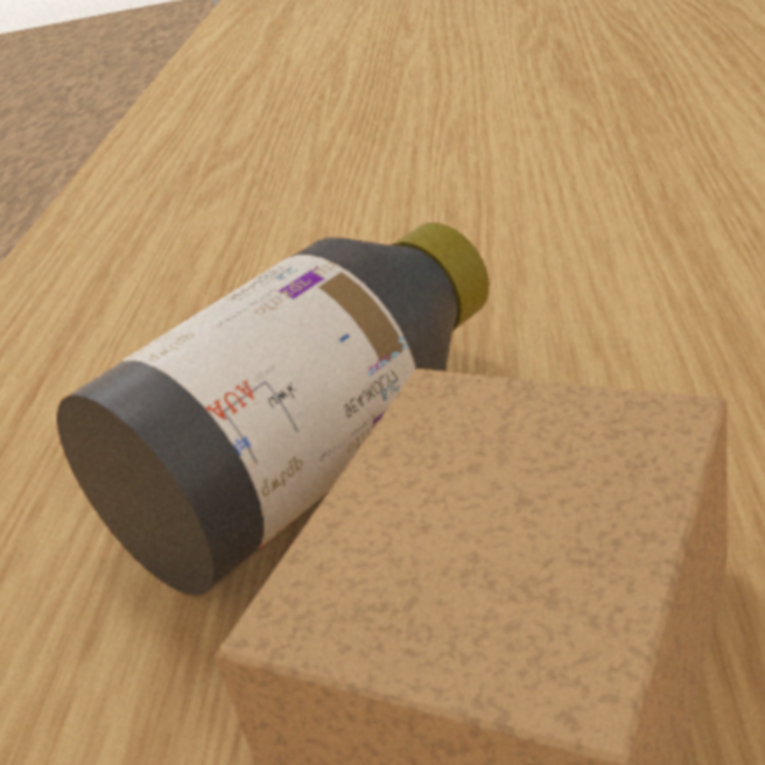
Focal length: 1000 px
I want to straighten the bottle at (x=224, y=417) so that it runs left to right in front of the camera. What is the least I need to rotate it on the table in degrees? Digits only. 49
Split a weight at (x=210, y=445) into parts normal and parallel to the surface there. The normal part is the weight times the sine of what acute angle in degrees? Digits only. 35
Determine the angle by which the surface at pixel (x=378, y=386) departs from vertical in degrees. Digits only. 9
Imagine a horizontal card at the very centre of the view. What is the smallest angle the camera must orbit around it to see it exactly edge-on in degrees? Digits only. 32
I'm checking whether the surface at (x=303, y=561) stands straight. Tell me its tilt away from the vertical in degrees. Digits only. 90
